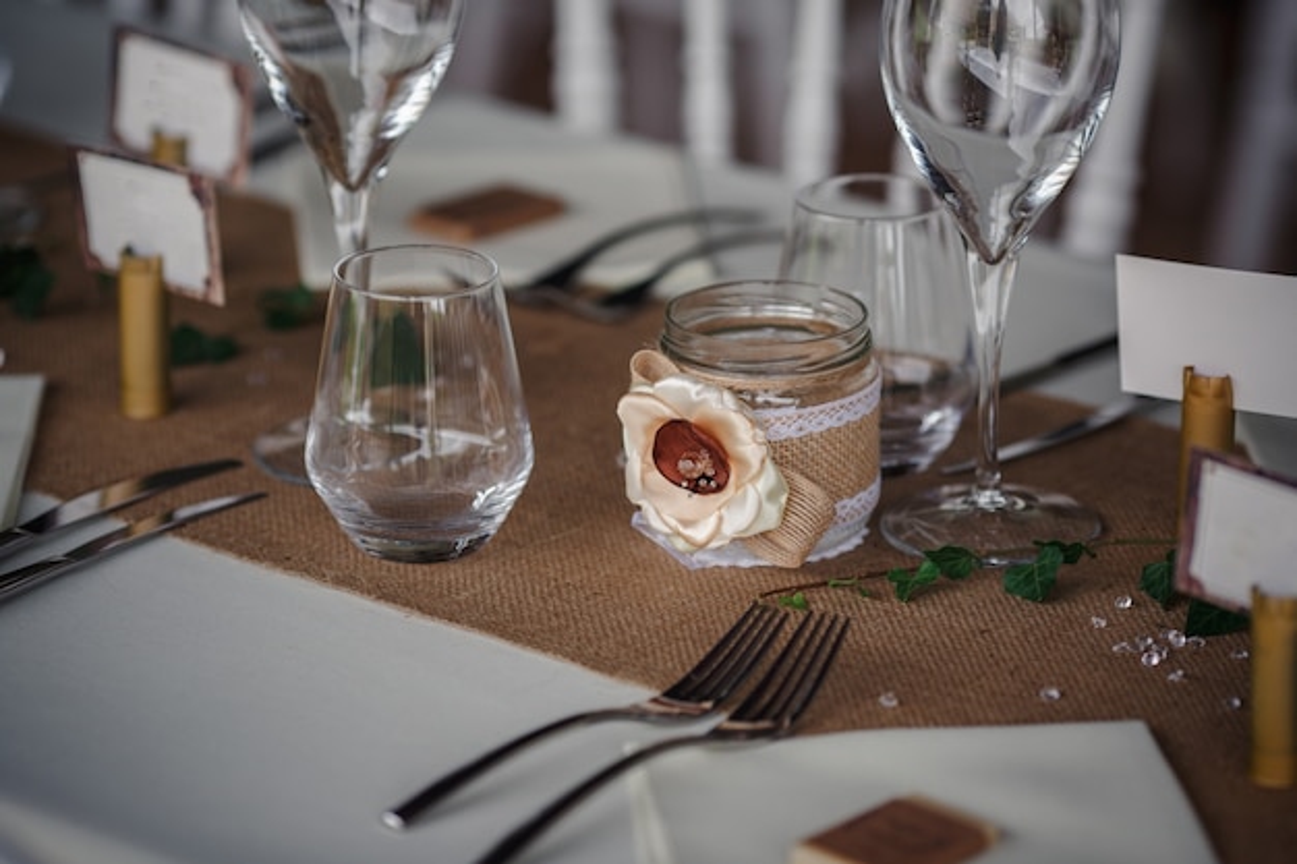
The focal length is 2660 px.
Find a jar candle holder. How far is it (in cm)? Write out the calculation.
Location: (755, 425)
Endpoints: (728, 564), (784, 282)
Size in the image = √((784 - 728)² + (564 - 282)²) = 288 px
Physical size ≈ 9.6 cm
Distance from the camera = focal length · physical size / size in the image = 2660 · 9.6 / 288 = 88.7 cm
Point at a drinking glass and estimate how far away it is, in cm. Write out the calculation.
Location: (419, 405)
Endpoints: (415, 247), (423, 558)
Size in the image = √((423 - 415)² + (558 - 247)²) = 311 px
Physical size ≈ 10.3 cm
Distance from the camera = focal length · physical size / size in the image = 2660 · 10.3 / 311 = 88.1 cm
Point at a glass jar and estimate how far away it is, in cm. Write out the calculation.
Location: (794, 384)
Endpoints: (724, 284), (877, 502)
Size in the image = √((877 - 724)² + (502 - 284)²) = 266 px
Physical size ≈ 9.0 cm
Distance from the camera = focal length · physical size / size in the image = 2660 · 9.0 / 266 = 90.0 cm
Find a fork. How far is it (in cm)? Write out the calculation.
Location: (653, 707)
Endpoints: (384, 819), (782, 624)
Size in the image = √((782 - 384)² + (819 - 624)²) = 443 px
Physical size ≈ 13.7 cm
Distance from the camera = focal length · physical size / size in the image = 2660 · 13.7 / 443 = 82.3 cm
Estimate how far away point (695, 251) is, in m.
1.222
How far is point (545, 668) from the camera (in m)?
0.840
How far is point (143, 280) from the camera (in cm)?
102.1
